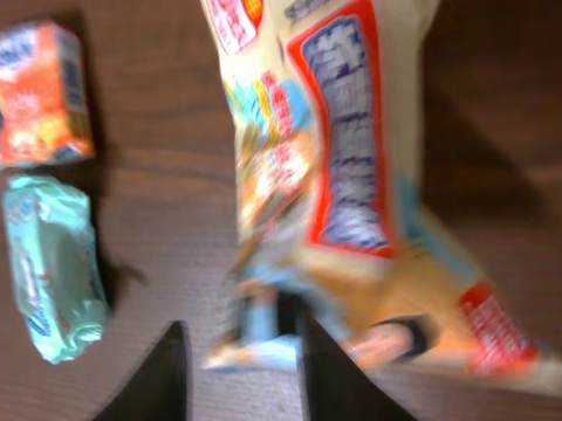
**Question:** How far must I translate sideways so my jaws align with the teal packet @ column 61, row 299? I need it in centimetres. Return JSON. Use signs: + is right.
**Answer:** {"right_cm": -9.7}

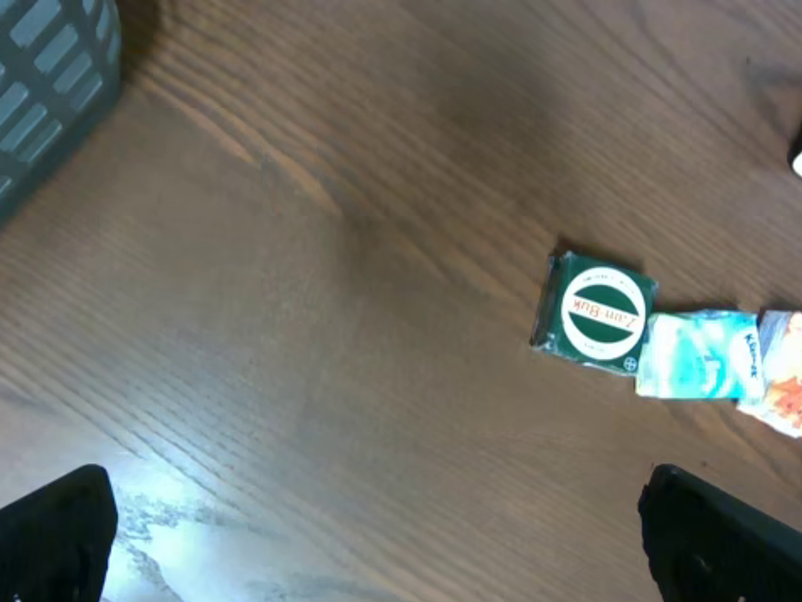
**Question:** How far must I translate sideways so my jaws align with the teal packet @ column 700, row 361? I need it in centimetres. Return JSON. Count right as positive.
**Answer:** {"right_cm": 20.0}

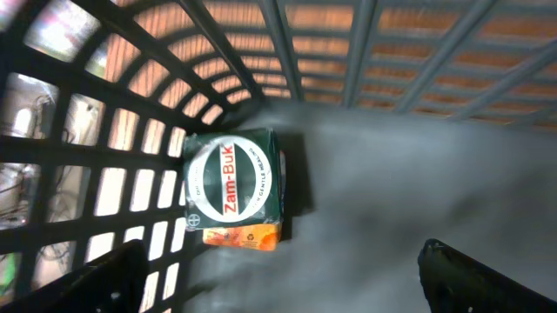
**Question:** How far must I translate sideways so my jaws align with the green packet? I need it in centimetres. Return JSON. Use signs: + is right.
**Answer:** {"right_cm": -3.1}

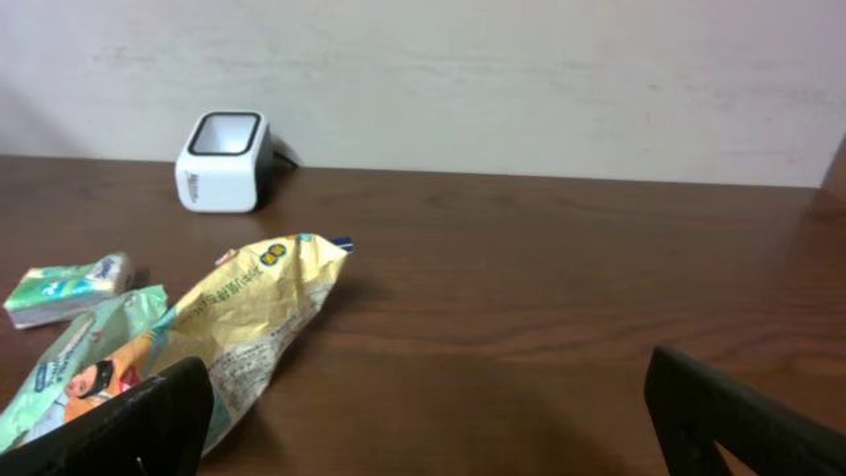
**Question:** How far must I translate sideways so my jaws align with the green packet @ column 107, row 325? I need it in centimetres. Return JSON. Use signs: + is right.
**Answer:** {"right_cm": -20.4}

